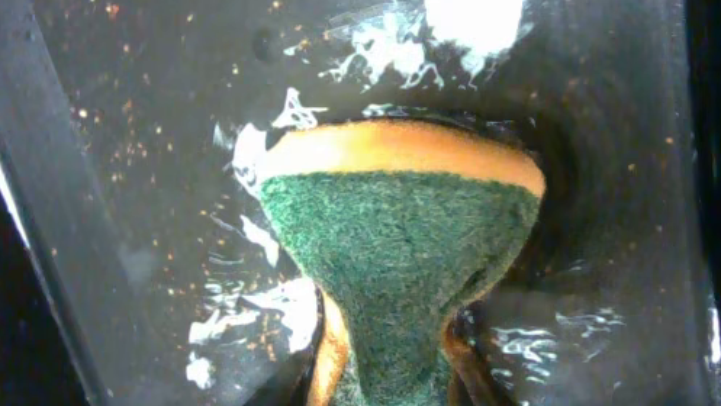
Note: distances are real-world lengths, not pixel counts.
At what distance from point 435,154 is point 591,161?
0.041 metres

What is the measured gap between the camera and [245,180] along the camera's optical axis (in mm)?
121

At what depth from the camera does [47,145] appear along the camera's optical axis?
0.429 ft

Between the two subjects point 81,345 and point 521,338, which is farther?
point 81,345

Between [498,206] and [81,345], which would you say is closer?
[498,206]

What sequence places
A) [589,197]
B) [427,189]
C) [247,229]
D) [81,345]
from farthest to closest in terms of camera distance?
[81,345]
[247,229]
[589,197]
[427,189]

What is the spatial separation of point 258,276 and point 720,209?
0.357ft

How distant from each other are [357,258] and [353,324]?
12 mm

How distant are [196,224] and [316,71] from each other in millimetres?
53

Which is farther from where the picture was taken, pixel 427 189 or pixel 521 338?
pixel 521 338

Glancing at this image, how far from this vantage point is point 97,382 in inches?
5.86

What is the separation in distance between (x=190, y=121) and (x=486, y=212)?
3.06 inches

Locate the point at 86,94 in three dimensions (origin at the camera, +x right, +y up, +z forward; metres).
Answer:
(-0.071, 0.028, 0.124)

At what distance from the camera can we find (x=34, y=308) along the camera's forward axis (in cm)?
13.9

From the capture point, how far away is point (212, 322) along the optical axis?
13.5 cm

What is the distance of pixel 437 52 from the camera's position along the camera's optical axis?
0.103 m

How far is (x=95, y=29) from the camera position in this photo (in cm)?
11.9

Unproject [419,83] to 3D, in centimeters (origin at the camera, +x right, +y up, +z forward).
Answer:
(1.3, 2.7, 10.5)

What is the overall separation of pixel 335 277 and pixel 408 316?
15 mm

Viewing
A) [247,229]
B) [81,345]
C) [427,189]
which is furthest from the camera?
[81,345]

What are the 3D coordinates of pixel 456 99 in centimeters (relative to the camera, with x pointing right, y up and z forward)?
(2.1, 2.3, 10.4)

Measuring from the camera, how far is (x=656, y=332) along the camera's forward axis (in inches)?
4.24

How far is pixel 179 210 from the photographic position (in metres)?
0.128
